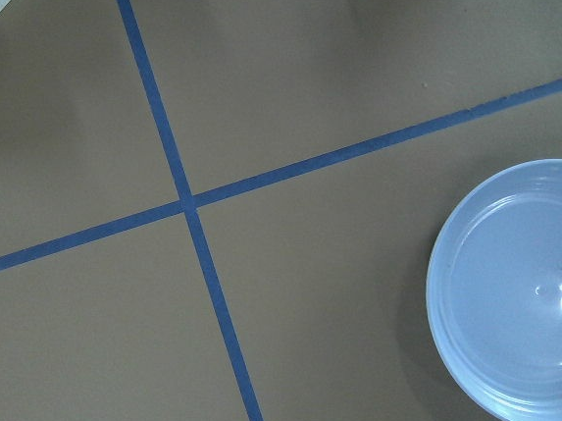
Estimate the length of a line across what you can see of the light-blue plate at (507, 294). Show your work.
Actual size ≈ 18.4 cm
Edge pixels: (493, 175), (493, 415)
Size in the image = 415 - 175 = 240 px
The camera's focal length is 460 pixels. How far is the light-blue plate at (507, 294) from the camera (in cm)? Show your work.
Distance = focal length × actual size / size in the image = 460 × 18.4 / 240 = 35.3 cm
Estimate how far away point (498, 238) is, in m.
0.359
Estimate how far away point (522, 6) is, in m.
0.369
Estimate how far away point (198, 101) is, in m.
0.359
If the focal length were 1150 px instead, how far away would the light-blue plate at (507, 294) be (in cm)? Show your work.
Distance = focal length × actual size / size in the image = 1150 × 18.4 / 240 = 88.2 cm
